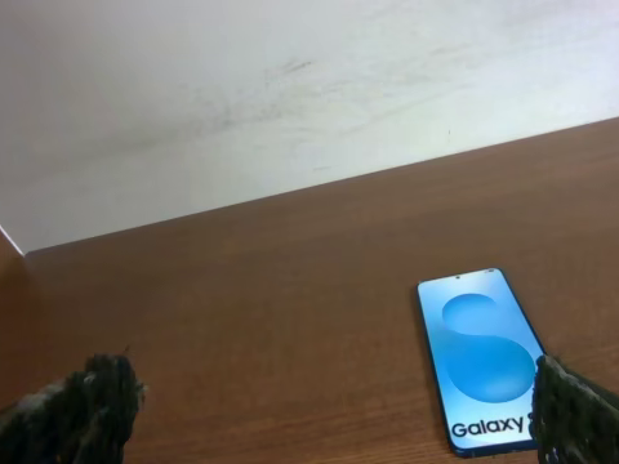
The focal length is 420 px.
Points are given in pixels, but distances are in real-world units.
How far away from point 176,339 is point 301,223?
21.2cm

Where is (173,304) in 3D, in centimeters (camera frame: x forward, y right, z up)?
(46.6, -14.6, -7.9)

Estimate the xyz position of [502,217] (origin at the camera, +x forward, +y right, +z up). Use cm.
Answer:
(42.8, 20.4, 1.6)

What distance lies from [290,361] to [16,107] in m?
0.55

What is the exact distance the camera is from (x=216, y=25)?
1.775 ft

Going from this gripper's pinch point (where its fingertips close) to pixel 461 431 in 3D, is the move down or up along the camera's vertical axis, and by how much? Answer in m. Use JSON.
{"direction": "down", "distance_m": 0.087}

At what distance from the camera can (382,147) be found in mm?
606

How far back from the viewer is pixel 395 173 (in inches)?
23.54

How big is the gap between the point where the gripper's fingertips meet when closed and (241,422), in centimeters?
24.0

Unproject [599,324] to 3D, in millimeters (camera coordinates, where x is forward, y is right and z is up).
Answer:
(281, 207, -66)

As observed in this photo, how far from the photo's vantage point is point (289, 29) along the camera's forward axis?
1.761ft

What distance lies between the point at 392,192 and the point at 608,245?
0.26m

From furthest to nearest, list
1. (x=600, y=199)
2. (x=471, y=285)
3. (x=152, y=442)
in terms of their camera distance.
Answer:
1. (x=600, y=199)
2. (x=471, y=285)
3. (x=152, y=442)

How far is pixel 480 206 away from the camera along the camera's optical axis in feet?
1.50

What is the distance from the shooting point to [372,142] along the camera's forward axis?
23.73 inches

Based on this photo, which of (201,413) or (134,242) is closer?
(201,413)

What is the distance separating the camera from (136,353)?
41.0 cm

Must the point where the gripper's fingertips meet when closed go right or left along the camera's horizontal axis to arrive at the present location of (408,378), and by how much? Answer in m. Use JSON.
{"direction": "right", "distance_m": 0.064}

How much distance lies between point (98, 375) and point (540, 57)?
0.62m

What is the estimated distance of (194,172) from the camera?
64.4cm

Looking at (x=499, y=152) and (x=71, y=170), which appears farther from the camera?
(x=71, y=170)

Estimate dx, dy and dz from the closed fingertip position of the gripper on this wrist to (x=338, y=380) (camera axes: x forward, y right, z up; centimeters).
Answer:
(21.5, 1.5, -7.7)

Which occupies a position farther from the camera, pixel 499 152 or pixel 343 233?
pixel 499 152

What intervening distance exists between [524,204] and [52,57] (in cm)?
62.1

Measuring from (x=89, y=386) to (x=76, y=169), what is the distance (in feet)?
2.17

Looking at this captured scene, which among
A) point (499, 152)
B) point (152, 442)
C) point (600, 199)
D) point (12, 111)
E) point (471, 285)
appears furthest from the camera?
point (12, 111)

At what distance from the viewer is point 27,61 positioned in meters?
0.58
